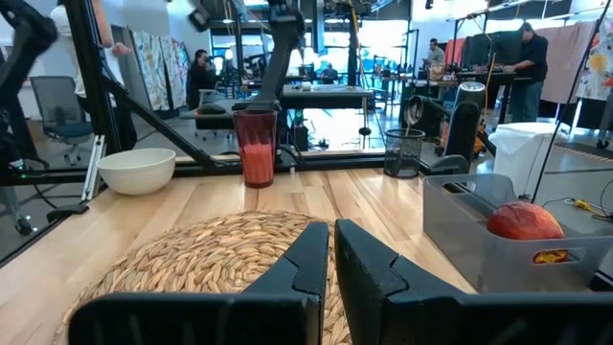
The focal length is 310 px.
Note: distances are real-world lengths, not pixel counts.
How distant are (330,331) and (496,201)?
0.361m

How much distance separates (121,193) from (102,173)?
51 mm

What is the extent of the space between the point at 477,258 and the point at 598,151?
538.9cm

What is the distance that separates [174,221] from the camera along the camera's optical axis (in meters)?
0.529

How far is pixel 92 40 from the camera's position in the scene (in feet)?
2.064

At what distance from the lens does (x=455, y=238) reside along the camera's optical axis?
392 millimetres

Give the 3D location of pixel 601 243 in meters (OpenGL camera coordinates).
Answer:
(0.306, -0.071, -0.317)

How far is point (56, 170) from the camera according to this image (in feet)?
2.438

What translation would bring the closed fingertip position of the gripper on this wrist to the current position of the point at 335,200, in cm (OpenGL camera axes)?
(5.2, -3.3, -49.5)

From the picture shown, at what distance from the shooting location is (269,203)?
0.593 metres

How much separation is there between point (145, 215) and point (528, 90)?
5283 millimetres

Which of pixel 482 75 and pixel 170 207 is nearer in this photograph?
pixel 170 207

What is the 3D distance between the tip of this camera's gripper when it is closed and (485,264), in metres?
0.308

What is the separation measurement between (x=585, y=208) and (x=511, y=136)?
0.843m

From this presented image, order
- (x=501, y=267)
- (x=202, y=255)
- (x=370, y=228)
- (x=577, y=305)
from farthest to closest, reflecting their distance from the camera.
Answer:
1. (x=370, y=228)
2. (x=202, y=255)
3. (x=501, y=267)
4. (x=577, y=305)

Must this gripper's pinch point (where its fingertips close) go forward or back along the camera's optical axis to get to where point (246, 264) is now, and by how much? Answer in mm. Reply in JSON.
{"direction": "forward", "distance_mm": 285}

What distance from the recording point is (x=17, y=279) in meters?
0.384

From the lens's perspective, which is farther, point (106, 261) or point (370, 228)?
point (370, 228)

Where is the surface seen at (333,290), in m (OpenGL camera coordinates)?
(0.033, -0.127, -0.340)

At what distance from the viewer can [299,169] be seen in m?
0.775

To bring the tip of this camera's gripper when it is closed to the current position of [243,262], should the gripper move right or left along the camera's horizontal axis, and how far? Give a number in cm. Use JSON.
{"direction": "left", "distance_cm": 8.7}

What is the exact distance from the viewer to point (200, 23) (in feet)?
1.601

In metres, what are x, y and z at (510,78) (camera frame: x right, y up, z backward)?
(2.921, 1.361, -4.359)

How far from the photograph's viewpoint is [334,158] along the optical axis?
0.832m

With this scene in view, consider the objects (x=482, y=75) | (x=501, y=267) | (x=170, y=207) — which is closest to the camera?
(x=501, y=267)

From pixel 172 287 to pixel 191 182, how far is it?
1.261 ft

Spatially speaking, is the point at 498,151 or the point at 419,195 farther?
the point at 498,151
